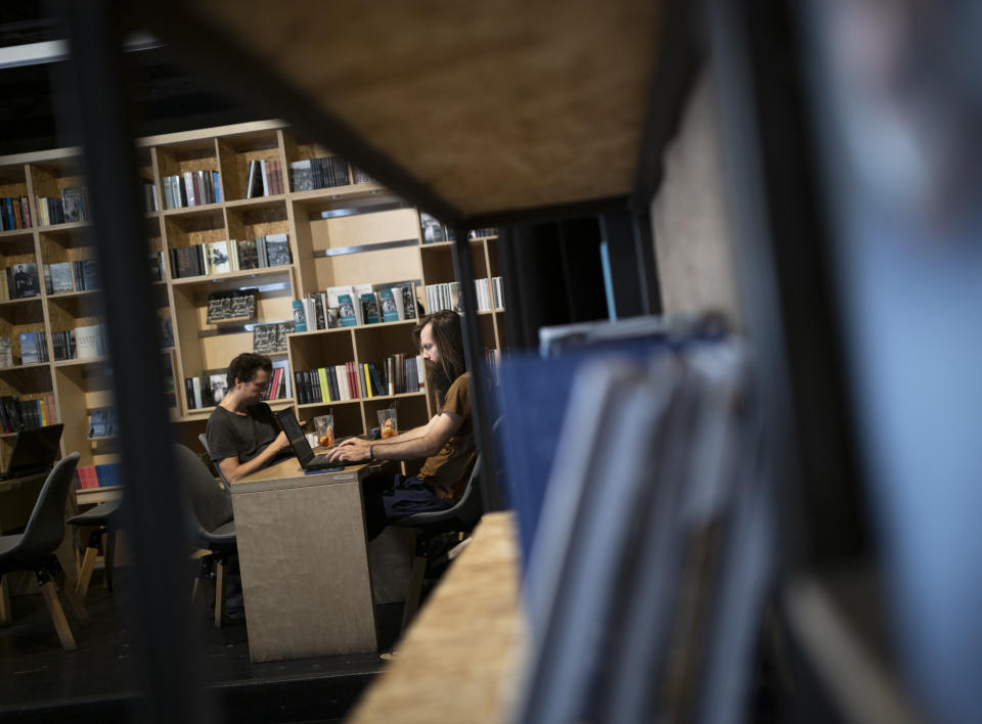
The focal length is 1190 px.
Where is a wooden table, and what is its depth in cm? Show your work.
Location: (304, 562)
Endpoints: (294, 458), (314, 654)
Span in the image = √((314 − 294)² + (654 − 458)²) = 197 px
Real span ≈ 77.1 cm
Depth = focal length × real span / span in the image = 1190 × 77.1 / 197 = 465.7 cm
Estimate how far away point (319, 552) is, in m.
4.647
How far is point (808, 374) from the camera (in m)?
1.952
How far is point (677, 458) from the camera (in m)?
1.999
